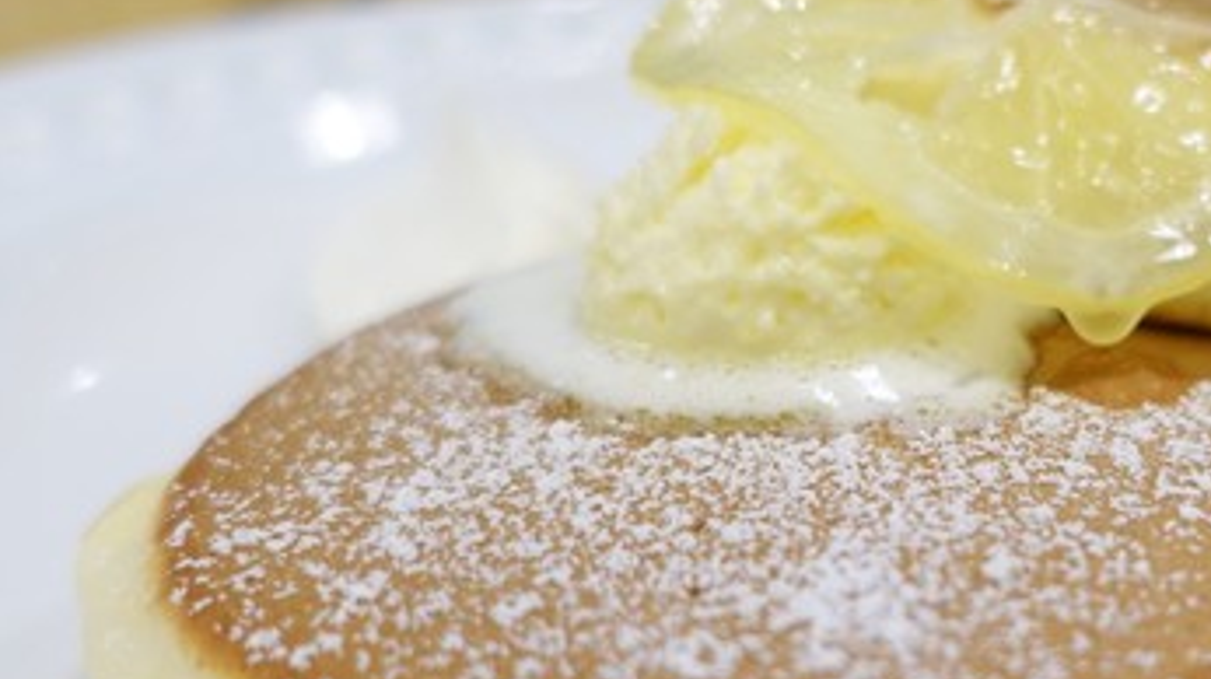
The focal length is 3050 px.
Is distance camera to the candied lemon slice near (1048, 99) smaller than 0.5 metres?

Yes

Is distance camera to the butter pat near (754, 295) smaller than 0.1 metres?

No

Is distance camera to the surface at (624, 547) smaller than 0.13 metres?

No

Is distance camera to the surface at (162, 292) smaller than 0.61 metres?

Yes

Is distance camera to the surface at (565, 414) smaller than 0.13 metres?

No

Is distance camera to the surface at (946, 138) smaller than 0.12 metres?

No

